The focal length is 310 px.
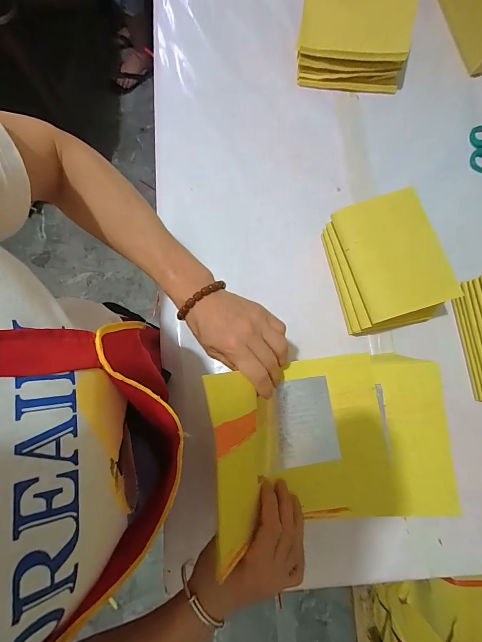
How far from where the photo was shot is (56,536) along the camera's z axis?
15.8cm

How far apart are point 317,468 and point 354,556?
6.07 inches

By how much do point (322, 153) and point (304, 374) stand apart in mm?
359

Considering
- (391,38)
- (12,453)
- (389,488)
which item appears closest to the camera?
(12,453)

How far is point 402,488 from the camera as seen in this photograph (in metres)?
0.319

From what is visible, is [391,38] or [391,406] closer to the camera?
[391,406]

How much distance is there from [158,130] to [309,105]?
0.841 feet

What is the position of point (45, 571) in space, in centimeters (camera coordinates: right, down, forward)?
(-9.4, 12.1, 15.1)

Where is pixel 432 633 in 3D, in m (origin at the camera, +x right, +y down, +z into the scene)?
(0.473, 0.774, 0.776)

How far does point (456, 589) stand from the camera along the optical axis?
0.705 metres

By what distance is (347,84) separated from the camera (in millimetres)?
520

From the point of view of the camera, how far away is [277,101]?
0.494 meters

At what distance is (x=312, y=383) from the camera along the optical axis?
34.8 cm

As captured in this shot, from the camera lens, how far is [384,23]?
45.1 centimetres

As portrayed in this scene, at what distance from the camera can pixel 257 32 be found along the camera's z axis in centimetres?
53.2

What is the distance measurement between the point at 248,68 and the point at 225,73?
0.042 meters

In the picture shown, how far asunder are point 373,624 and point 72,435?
4.579 feet

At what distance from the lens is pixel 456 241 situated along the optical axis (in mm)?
548

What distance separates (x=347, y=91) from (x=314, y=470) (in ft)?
1.921

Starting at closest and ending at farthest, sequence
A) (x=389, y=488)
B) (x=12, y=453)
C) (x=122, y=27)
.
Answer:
1. (x=12, y=453)
2. (x=389, y=488)
3. (x=122, y=27)

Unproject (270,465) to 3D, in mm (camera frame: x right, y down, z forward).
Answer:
(30, 147, 320)

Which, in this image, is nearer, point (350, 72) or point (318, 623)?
point (350, 72)
